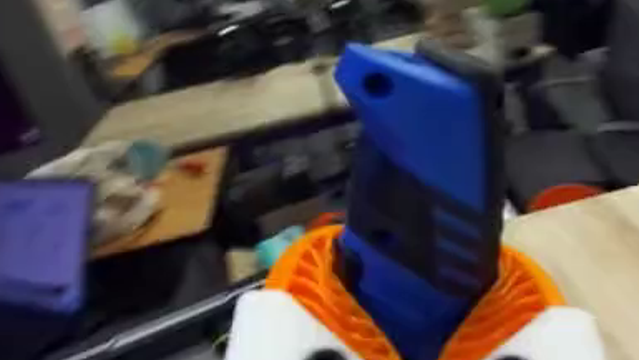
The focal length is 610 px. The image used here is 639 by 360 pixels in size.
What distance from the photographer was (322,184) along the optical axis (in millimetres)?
2569

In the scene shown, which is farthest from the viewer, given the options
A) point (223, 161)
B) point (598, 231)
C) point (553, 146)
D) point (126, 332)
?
point (223, 161)

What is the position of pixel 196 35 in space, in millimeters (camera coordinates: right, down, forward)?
(-646, -775, 3417)

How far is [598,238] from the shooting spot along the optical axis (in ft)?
2.65

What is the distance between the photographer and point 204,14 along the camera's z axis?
3759 mm

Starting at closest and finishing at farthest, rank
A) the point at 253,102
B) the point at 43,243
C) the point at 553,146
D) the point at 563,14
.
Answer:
the point at 43,243
the point at 553,146
the point at 253,102
the point at 563,14

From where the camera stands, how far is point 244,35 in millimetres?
2998

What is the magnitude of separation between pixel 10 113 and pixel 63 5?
1.25 m

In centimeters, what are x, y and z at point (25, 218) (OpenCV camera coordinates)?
(-44.9, 6.0, 101.4)

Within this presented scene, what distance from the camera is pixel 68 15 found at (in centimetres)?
284.0

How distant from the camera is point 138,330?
31.9cm

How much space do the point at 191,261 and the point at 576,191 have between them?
84.0 centimetres

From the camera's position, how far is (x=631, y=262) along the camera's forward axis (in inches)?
29.04

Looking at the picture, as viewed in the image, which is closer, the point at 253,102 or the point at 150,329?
the point at 150,329

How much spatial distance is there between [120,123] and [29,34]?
482 mm

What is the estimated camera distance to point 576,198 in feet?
3.93

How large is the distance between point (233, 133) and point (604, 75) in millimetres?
1206

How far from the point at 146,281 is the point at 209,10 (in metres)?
2.66

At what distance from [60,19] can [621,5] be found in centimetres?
220.1

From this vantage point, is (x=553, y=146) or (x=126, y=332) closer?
(x=126, y=332)

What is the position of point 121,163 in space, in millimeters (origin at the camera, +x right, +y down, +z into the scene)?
(-477, -39, 1575)

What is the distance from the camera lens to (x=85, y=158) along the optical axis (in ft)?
4.82
